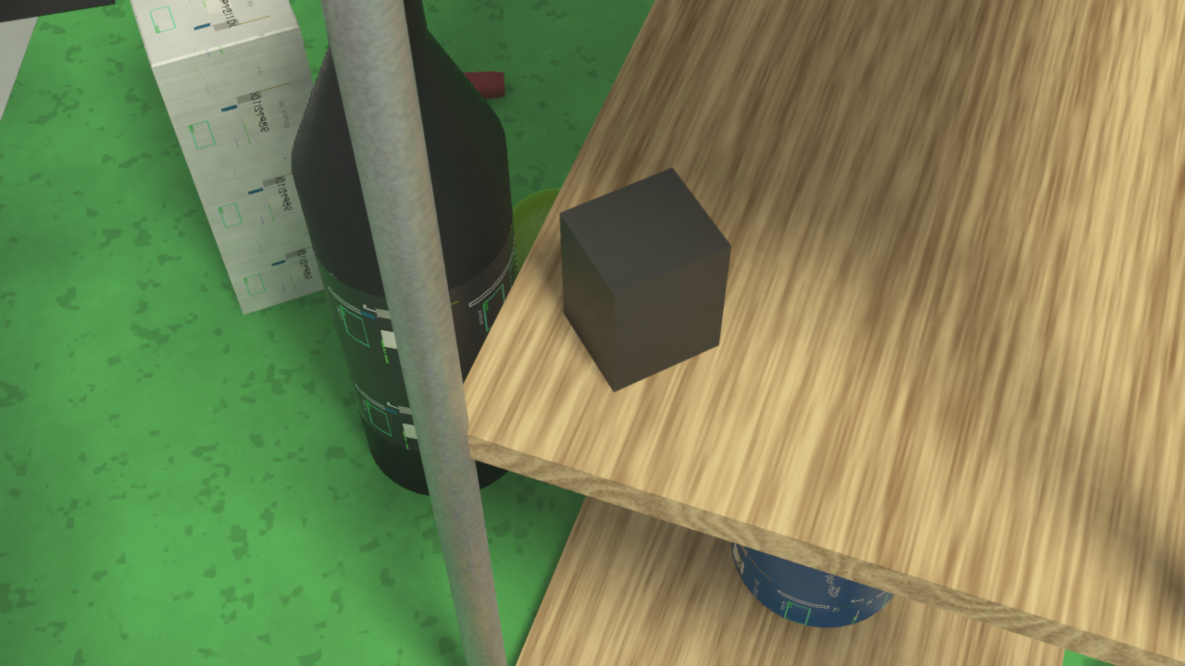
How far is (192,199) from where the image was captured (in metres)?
0.708

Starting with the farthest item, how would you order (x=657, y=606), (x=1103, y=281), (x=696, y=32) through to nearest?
(x=657, y=606), (x=696, y=32), (x=1103, y=281)

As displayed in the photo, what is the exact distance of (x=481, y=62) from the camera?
76.6 centimetres

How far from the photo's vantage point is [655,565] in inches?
22.54

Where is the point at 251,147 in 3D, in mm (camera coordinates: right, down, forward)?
(-147, -80, 581)

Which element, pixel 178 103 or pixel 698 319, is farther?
pixel 178 103

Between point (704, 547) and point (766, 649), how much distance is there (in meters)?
0.052

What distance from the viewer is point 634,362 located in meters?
0.355

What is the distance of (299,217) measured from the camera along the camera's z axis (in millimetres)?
626

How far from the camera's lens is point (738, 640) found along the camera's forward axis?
553 mm

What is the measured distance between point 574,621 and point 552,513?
5.9cm

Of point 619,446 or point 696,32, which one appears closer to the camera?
point 619,446

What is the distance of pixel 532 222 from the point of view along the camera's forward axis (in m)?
0.617

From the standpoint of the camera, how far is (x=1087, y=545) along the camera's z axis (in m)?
0.336

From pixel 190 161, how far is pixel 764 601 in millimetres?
304

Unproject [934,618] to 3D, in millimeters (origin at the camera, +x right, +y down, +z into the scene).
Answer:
(141, 118, 558)

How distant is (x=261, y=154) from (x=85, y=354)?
14.9 cm
